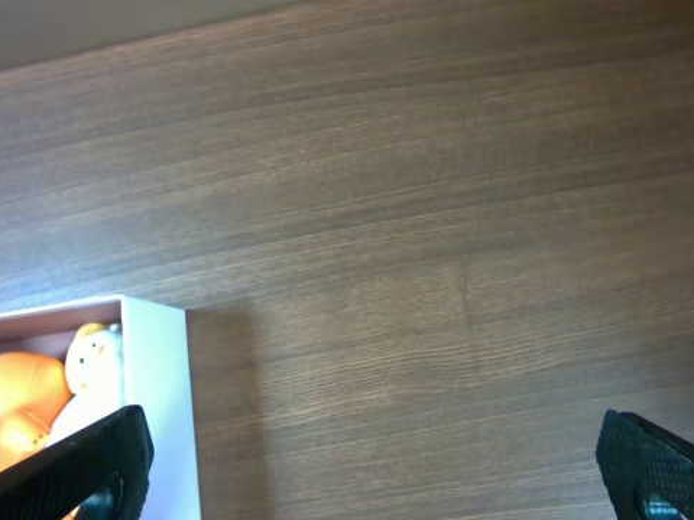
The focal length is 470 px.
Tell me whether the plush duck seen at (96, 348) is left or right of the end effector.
left
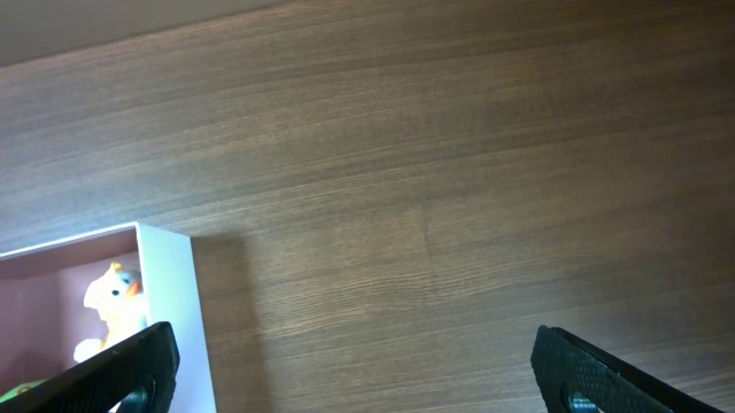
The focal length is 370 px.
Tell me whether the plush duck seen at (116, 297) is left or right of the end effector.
left
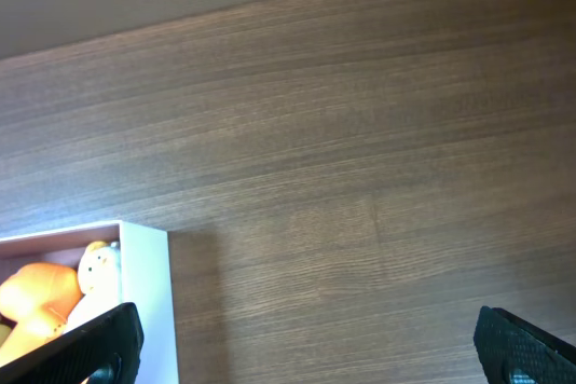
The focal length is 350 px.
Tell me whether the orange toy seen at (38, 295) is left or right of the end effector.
left
